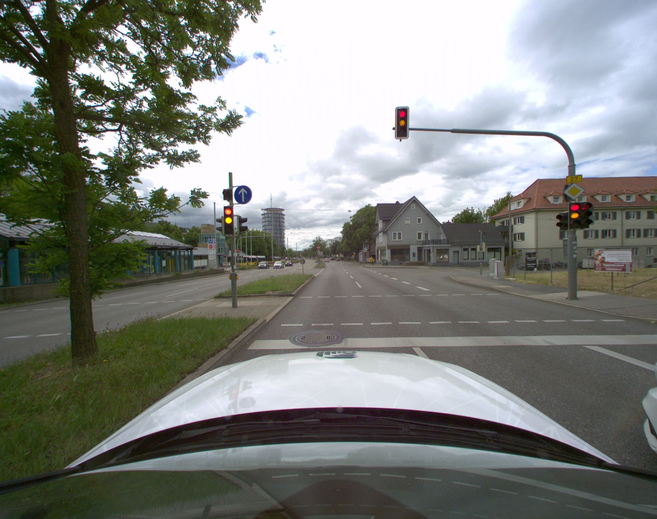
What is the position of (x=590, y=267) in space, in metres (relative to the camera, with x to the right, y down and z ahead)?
(10.28, 0.36, 9.84)

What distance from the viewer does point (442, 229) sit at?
140 ft

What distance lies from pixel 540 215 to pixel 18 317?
54360mm

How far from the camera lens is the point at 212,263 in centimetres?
3431

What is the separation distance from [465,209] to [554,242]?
15.6 metres

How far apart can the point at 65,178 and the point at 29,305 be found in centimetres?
1411

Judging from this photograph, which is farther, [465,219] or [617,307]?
[465,219]

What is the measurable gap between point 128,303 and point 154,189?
8435 mm

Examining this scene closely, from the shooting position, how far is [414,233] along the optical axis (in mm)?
43645

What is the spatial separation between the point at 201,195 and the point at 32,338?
5.44 m

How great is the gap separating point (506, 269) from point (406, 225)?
2667 centimetres

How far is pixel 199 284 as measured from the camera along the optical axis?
18.4 metres

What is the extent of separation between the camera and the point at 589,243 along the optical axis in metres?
39.5

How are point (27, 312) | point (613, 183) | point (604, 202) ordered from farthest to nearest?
point (613, 183) → point (604, 202) → point (27, 312)

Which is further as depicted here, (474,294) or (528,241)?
(528,241)

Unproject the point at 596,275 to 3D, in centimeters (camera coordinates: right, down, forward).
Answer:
(1469, 96, 1370)

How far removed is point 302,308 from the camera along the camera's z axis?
7.60 meters

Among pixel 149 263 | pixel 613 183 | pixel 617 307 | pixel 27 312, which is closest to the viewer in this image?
pixel 149 263

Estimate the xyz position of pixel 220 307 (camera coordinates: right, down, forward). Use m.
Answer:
(-3.64, 1.57, 7.96)

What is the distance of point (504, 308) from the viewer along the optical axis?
24.0 ft

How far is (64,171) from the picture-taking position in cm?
266

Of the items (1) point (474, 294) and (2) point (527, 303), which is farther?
(1) point (474, 294)

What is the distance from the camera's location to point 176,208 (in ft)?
12.6
